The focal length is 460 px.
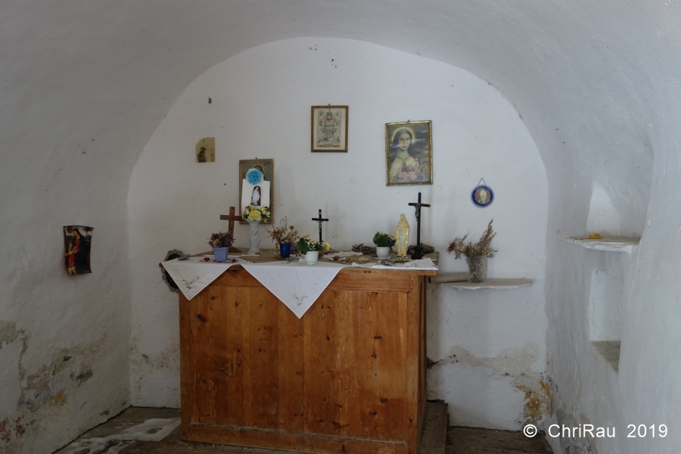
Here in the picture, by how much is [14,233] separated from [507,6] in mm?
3271

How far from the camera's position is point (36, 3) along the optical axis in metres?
2.30

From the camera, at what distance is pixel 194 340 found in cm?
325

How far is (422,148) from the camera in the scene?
3721mm

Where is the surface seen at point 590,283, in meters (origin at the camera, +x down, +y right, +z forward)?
(0.34, 1.49, 2.74)

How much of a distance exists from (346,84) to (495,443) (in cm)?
305

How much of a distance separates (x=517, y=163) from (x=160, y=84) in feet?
9.58

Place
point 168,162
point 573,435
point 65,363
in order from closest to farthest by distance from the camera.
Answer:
point 573,435, point 65,363, point 168,162

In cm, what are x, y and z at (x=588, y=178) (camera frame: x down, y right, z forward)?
(-30, 151, 281)

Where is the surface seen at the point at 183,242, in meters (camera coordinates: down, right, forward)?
(0.14, -1.39, 4.09)

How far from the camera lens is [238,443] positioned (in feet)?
10.5

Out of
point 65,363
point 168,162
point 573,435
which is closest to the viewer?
point 573,435

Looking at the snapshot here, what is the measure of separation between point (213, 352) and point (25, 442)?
1.36 metres

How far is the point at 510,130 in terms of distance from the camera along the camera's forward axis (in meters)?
3.61

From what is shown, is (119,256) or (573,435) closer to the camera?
(573,435)

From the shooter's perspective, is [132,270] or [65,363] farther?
[132,270]

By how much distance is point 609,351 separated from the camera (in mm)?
2570

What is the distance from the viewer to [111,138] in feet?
12.1

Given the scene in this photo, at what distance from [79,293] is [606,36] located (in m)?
3.78

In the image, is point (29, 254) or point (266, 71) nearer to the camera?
point (29, 254)

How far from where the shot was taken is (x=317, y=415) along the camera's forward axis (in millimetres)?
3102

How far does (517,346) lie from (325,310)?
5.49 feet

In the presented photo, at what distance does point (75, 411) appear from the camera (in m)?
3.53
